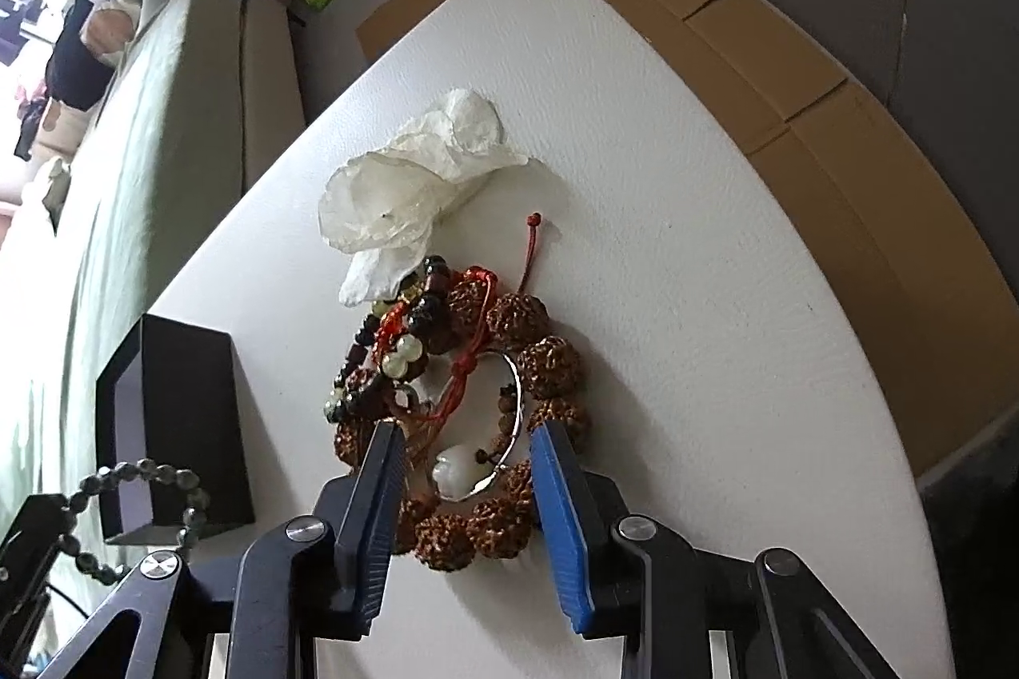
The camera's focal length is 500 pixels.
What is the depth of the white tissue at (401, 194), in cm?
19.9
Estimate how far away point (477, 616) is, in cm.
14.3
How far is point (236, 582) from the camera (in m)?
0.07
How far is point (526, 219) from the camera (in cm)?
16.5
